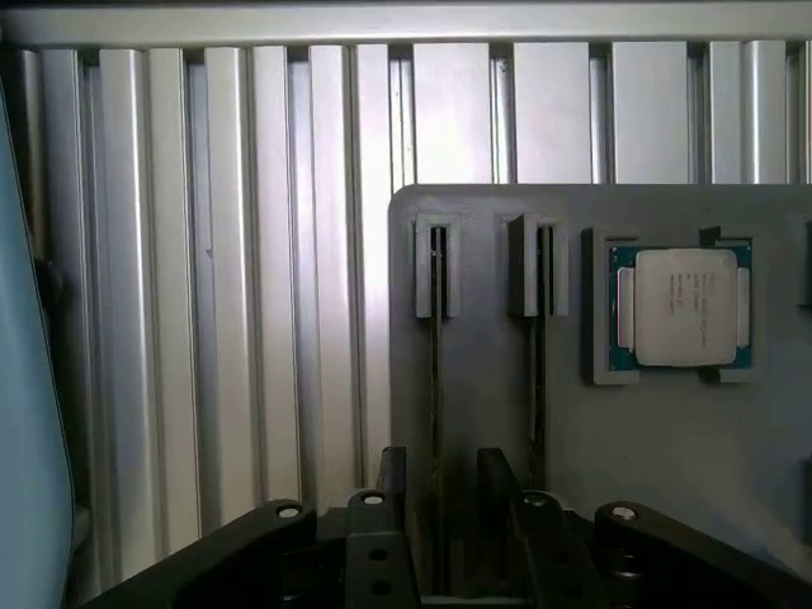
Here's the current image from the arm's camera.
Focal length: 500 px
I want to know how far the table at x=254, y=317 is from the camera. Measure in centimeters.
approx. 19.3 cm
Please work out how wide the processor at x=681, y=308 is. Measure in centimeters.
approx. 5.1 cm
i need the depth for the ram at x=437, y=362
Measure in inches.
approx. 7.3 in
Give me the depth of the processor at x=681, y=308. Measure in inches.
approx. 7.0 in
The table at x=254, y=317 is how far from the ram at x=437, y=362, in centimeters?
approx. 7.2 cm
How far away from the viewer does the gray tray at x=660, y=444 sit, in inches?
approx. 7.5 in
